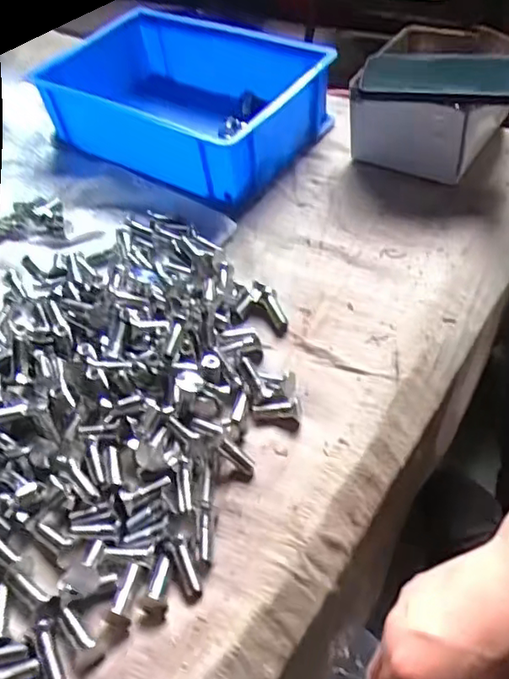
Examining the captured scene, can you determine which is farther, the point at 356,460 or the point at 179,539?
the point at 356,460

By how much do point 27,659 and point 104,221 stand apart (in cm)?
41.2

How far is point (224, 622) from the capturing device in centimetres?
35.5

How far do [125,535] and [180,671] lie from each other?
3.70 inches

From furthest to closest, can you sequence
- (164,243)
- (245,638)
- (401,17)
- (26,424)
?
(401,17), (164,243), (26,424), (245,638)

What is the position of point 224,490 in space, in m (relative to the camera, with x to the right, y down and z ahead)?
(-0.020, 0.103, 0.410)

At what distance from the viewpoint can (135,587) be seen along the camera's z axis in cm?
36.9

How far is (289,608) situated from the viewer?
36.9cm

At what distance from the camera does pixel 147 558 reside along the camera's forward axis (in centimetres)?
38.3

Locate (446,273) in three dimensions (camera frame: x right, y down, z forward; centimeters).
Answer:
(16.8, -5.8, 53.4)

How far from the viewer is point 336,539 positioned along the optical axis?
15.79 inches

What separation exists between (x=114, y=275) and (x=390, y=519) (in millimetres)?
331

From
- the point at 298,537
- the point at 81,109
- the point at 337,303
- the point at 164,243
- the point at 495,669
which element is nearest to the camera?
the point at 495,669

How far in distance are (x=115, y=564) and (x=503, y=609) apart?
233 millimetres

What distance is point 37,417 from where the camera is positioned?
0.445 m

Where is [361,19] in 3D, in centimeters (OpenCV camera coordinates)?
(22.8, -67.7, 130.0)

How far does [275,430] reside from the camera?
17.44 inches

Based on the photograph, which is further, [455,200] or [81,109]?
[81,109]

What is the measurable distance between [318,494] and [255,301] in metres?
0.186

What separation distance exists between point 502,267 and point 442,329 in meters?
0.115

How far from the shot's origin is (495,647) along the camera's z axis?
0.262 meters

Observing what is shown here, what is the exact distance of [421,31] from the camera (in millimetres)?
676

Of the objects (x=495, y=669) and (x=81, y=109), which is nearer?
(x=495, y=669)
